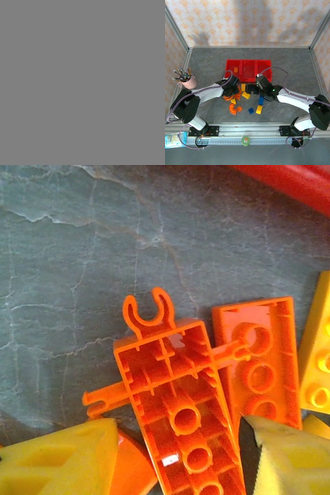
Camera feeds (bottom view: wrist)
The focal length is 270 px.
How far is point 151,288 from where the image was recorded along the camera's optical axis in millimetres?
110

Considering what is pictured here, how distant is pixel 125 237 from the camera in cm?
10.6

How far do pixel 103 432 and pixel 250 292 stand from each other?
82 millimetres

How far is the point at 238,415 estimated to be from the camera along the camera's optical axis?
11.0 centimetres

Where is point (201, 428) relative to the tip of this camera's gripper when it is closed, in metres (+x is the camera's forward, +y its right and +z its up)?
(0.008, 0.010, -0.002)

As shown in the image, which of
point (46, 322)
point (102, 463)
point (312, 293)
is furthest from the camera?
point (312, 293)

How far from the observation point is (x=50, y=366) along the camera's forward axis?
0.347 ft

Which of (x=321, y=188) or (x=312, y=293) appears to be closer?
(x=321, y=188)

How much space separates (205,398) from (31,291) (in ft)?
0.247

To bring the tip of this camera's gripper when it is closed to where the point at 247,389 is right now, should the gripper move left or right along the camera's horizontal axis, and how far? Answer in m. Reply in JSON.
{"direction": "right", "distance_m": 0.030}

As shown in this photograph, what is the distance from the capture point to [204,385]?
0.099 m

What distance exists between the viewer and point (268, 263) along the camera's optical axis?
0.118 m

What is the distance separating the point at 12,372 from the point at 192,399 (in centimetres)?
6.8

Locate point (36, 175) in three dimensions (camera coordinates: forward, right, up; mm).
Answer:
(98, -46, 55)

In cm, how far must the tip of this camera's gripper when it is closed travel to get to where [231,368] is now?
3.2

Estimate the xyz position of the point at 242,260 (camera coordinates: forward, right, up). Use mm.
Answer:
(116, 34, 30)

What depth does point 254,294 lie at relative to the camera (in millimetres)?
119

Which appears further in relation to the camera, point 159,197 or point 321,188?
point 159,197

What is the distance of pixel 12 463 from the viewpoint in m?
0.064

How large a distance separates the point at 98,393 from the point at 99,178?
0.258ft

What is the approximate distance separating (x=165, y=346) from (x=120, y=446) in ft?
0.162

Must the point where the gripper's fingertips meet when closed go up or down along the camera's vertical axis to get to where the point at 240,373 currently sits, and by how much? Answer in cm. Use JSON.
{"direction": "up", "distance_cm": 1.7}

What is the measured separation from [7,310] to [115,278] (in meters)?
0.041

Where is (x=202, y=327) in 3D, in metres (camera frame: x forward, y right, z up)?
(0.090, 0.013, 0.001)

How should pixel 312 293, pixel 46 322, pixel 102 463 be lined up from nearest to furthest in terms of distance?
pixel 102 463 → pixel 46 322 → pixel 312 293

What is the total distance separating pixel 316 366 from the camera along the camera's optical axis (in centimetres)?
11.8

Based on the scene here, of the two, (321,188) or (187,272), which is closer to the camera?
(321,188)
